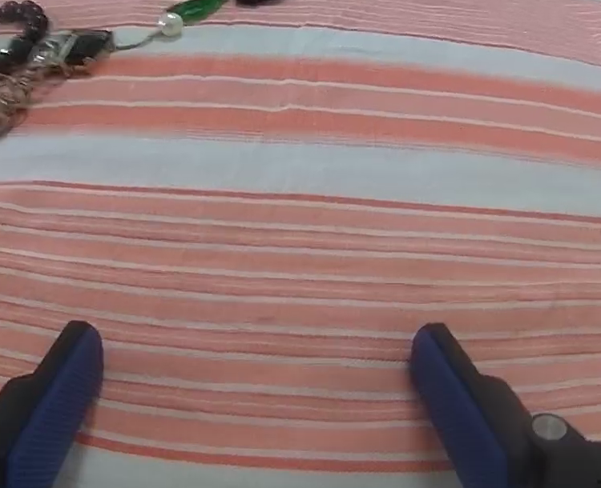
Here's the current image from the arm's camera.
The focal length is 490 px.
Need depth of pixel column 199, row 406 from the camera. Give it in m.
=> 0.114
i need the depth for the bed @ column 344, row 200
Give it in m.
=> 0.155
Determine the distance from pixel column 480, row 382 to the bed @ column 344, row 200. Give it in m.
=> 0.079
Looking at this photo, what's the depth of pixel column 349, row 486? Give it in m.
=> 0.104
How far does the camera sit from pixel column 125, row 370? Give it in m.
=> 0.117
